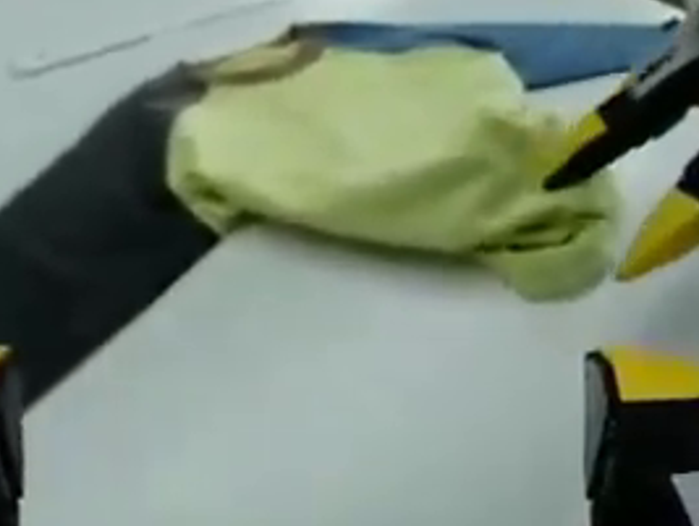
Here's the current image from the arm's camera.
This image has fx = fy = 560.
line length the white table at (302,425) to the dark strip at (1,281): 178 millimeters
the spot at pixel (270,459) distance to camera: 221 millimeters
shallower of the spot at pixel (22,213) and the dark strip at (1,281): the dark strip at (1,281)
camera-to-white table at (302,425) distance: 232 millimeters
